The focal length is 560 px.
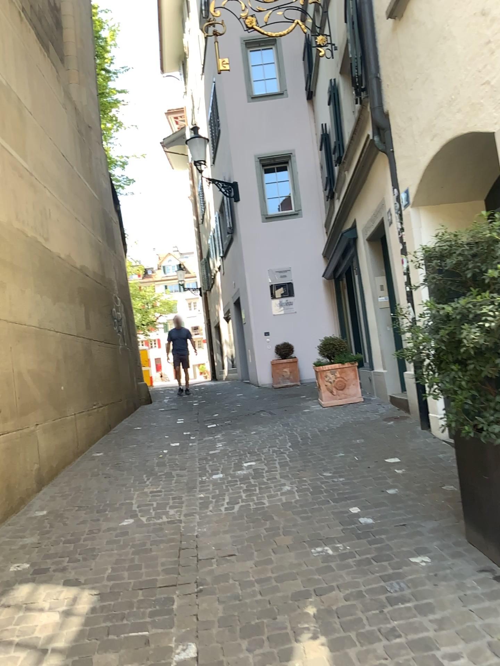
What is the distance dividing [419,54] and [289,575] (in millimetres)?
3918

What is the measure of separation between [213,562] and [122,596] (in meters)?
0.52

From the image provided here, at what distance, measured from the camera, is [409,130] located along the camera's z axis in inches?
183

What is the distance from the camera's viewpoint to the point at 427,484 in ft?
12.8

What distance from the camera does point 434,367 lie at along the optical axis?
272 centimetres

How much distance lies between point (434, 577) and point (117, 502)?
8.34ft

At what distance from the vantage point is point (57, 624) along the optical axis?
2.56m

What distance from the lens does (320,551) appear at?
3016mm

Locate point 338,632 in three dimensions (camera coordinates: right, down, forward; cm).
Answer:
(35, 121, 225)

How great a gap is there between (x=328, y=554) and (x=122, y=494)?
2084 millimetres

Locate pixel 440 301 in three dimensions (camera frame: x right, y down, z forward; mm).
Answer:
(932, -144, 2754)

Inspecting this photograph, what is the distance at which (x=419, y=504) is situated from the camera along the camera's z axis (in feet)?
11.5

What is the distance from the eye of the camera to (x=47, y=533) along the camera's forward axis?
12.2ft

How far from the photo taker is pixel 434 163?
4414 millimetres

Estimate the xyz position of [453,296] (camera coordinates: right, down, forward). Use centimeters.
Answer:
(96, -16, 265)

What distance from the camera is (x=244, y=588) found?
273 cm
